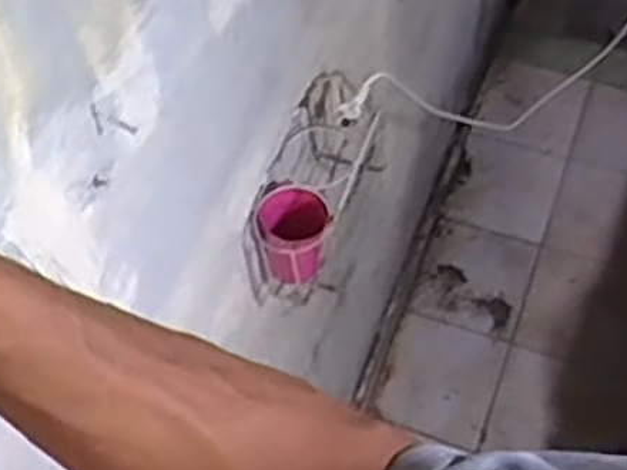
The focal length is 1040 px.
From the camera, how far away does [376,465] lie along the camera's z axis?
36.0 centimetres

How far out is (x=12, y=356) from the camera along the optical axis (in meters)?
0.272

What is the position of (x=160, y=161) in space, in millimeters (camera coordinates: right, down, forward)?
(-128, -61, 862)

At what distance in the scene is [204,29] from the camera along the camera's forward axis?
86.9 cm

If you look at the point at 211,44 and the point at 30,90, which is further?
the point at 211,44

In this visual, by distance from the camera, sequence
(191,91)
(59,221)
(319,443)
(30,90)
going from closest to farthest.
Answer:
1. (319,443)
2. (30,90)
3. (59,221)
4. (191,91)

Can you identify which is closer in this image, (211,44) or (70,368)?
(70,368)

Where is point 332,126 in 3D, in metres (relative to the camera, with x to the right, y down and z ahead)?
(0.023, -0.134, 1.272)

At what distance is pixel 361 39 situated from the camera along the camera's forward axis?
1439mm

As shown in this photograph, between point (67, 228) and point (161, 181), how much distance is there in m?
0.176

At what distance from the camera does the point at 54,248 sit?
70.9cm

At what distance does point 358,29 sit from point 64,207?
785 millimetres

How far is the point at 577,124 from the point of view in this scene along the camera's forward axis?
2.811m

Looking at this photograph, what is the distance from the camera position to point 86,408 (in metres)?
0.294

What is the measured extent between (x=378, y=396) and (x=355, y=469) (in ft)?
6.743

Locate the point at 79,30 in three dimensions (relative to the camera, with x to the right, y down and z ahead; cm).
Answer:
(-15.1, -13.1, 66.2)

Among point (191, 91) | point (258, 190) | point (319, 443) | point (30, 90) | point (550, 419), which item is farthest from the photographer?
point (550, 419)

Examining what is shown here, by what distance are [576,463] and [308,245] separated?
2.612ft

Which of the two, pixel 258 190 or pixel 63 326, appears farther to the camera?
pixel 258 190

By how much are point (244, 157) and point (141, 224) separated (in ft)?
0.773

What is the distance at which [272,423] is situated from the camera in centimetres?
34.4

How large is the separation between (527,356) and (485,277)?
10.50 inches

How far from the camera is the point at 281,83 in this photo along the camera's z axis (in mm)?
1155
